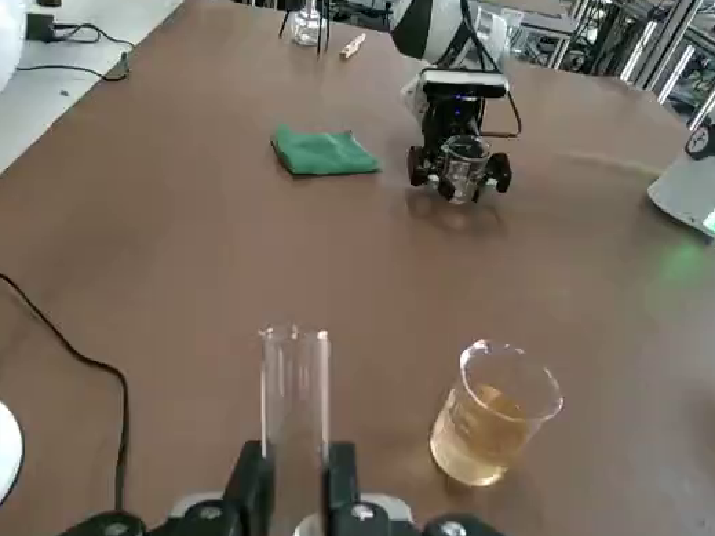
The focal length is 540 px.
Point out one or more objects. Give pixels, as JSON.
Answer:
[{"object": "glass test tube", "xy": [295, 385]}]

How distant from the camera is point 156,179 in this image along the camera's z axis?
0.686m

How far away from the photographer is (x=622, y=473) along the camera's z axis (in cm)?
47.3

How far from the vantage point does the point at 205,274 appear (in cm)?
56.4

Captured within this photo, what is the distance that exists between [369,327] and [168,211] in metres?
0.286

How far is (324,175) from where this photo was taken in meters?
0.776

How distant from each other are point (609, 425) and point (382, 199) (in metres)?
0.404

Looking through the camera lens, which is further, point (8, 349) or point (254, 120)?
point (254, 120)

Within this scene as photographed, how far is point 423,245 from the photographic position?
68.7 centimetres

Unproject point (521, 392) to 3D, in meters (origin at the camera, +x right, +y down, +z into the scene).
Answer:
(0.125, 0.095, 0.410)

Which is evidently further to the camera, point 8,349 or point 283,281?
point 283,281

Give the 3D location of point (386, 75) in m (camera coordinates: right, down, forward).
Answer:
(0.060, -0.407, 1.157)

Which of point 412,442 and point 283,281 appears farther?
point 283,281

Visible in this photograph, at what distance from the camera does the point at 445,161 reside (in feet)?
2.442

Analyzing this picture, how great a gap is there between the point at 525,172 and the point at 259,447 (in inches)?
33.79

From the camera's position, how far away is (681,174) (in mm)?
872

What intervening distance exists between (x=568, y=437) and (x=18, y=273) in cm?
55.0

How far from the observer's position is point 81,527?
0.099 meters
